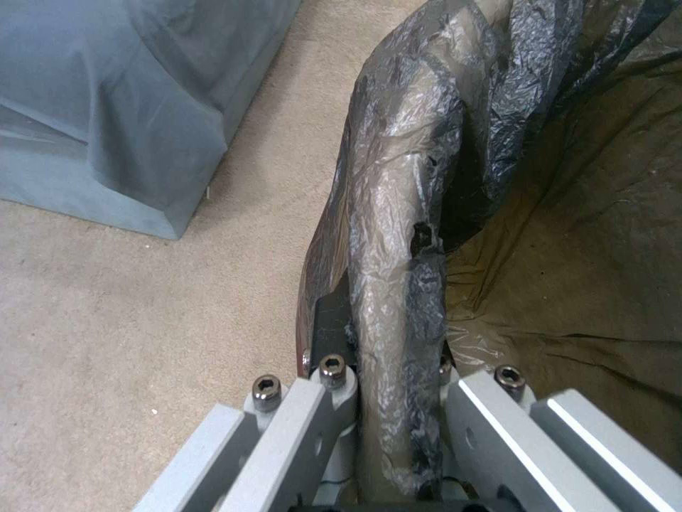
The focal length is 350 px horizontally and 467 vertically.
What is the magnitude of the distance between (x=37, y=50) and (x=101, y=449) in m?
0.37

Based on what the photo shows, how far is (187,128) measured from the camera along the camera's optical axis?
0.49m

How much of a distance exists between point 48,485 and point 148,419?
12.7 centimetres

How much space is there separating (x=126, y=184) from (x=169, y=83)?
0.12 meters

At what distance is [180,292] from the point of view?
0.56m

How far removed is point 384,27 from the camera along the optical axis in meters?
0.89

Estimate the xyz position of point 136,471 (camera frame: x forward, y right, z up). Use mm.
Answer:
(436, -255, -199)

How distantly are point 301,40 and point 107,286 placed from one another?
627 millimetres

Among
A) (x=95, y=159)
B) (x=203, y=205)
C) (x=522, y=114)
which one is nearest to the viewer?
(x=522, y=114)

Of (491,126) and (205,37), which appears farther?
(205,37)

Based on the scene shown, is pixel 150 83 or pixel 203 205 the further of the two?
pixel 203 205

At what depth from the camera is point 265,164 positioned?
2.269ft

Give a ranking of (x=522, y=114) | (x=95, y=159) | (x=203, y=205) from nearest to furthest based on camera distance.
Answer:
(x=522, y=114) → (x=95, y=159) → (x=203, y=205)

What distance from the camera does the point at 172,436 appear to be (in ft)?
1.49

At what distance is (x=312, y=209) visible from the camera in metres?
0.64

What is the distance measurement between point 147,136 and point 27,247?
0.39 m

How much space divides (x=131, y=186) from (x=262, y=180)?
9.55 inches

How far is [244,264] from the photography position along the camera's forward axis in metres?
0.58

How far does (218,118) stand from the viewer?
547 mm

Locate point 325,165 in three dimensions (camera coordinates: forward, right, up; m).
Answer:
(0.689, -0.025, 0.140)

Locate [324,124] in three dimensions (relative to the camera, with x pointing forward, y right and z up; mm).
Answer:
(748, -30, 218)

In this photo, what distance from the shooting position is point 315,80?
0.82 metres
